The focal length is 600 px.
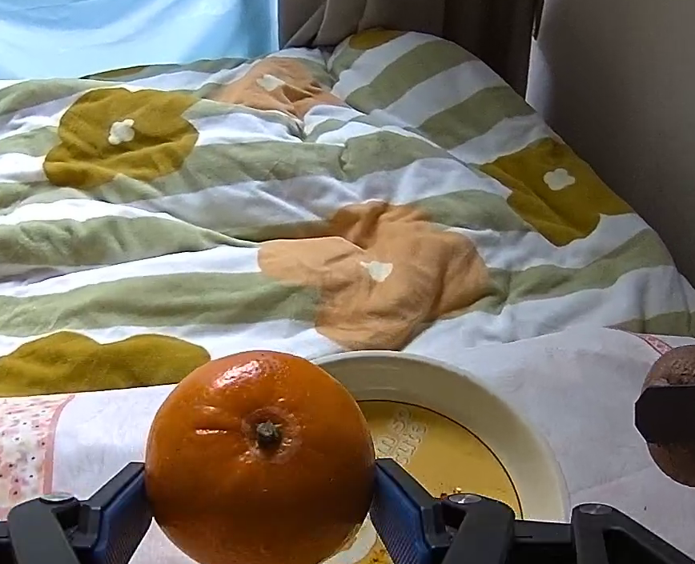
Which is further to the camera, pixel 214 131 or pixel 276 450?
pixel 214 131

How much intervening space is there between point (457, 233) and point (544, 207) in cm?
18.8

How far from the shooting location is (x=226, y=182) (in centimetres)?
80.3

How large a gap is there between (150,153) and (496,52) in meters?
0.919

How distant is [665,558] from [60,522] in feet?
0.344

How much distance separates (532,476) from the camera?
1.038 feet

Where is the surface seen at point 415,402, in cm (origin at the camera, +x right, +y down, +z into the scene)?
(4.3, 7.3, 36.3)

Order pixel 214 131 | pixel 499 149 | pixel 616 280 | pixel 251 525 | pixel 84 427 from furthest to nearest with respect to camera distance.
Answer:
1. pixel 499 149
2. pixel 214 131
3. pixel 616 280
4. pixel 84 427
5. pixel 251 525

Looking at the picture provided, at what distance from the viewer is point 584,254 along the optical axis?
77.7cm

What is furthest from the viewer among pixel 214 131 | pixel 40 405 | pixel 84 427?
pixel 214 131

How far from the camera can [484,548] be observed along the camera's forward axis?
0.280 feet

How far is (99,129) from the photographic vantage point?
0.881 metres

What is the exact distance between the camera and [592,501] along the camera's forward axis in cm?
33.1

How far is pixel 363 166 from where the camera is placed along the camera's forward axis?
0.856 m

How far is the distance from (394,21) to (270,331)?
0.801m

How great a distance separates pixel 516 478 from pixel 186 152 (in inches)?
26.35

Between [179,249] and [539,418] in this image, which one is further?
[179,249]

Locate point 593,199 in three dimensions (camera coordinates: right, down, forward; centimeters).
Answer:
(37.4, -12.9, 84.5)

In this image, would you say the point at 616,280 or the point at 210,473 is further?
the point at 616,280

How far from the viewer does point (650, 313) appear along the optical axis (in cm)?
67.1

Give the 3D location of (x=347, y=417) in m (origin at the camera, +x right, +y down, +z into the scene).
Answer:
(0.000, 0.030, 0.130)

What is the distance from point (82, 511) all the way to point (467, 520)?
0.233 feet

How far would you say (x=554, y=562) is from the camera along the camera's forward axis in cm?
9.2
